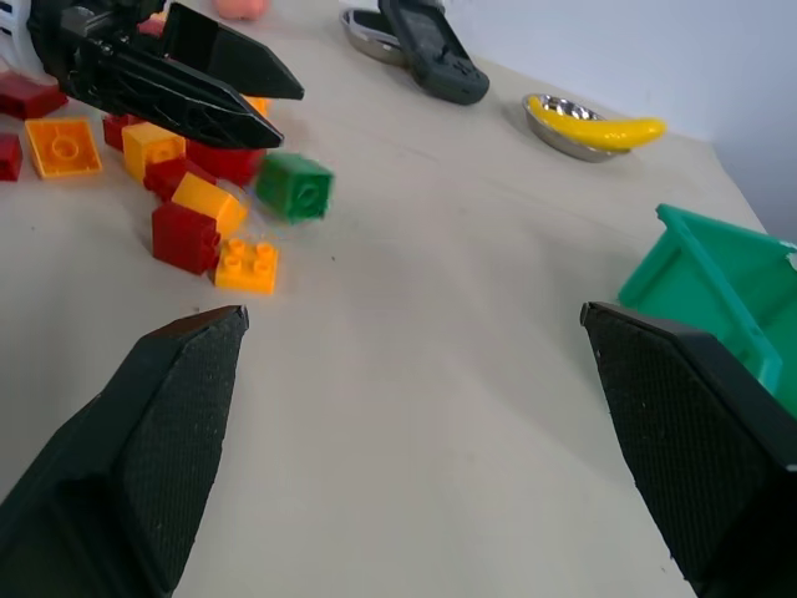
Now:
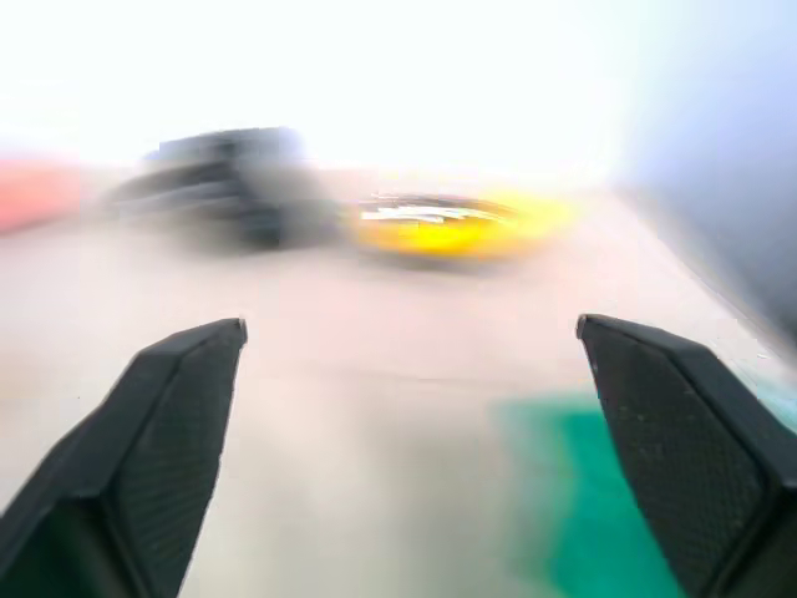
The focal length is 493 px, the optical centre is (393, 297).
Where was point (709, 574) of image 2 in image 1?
on the gripper
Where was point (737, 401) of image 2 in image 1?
on the gripper
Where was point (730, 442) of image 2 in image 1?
on the gripper
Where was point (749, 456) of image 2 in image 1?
on the gripper
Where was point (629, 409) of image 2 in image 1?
on the gripper
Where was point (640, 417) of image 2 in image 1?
on the gripper
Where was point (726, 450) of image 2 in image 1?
on the gripper
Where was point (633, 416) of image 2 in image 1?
on the gripper
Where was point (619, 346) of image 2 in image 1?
on the gripper
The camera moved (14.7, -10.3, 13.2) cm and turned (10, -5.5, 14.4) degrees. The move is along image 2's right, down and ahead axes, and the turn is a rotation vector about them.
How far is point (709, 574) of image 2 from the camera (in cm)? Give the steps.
Match in image 1: it moves with the camera, so can't triangulate
Depth by eye ≈ 6.4 cm
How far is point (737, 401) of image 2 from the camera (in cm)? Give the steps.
Match in image 1: it moves with the camera, so can't triangulate
Depth by eye ≈ 6.4 cm
